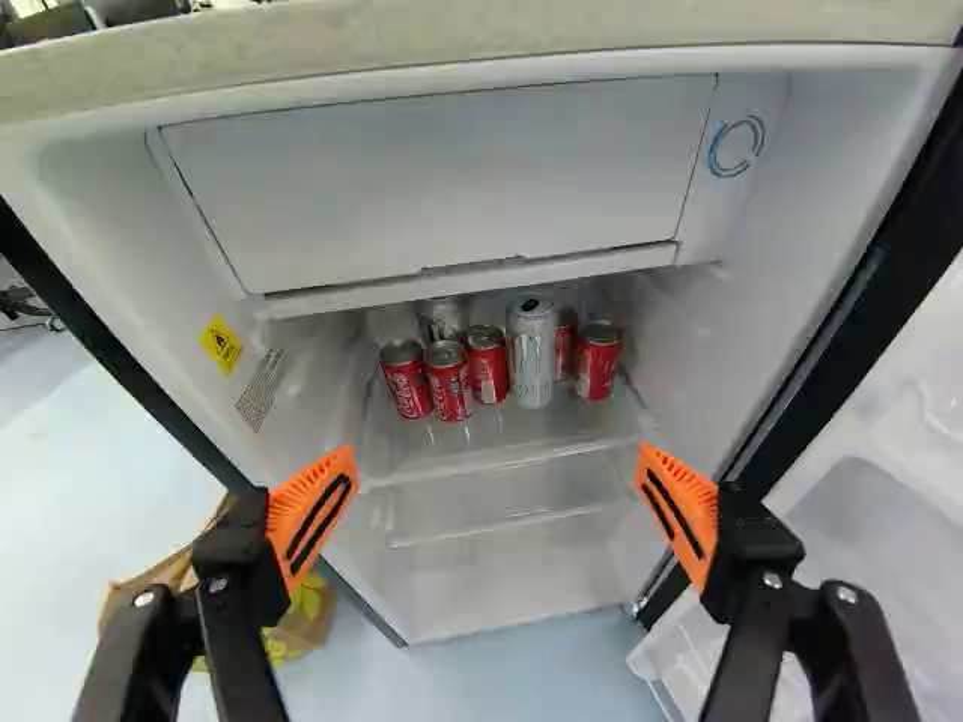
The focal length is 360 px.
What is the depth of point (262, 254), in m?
0.241
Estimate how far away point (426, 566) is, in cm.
65.2
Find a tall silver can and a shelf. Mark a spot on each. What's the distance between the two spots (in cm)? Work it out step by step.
Tall silver can: at (534, 357), depth ≈ 43.7 cm
Shelf: at (519, 456), depth ≈ 46.0 cm
Offset in the image plane ≈ 12.7 cm
Depth offset = 46.0 - 43.7 = 2.3 cm
Total distance = √(offset in the image plane² + depth offset²) = √(12.7² + 2.3²) = 12.9 cm
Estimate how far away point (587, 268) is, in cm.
30.0
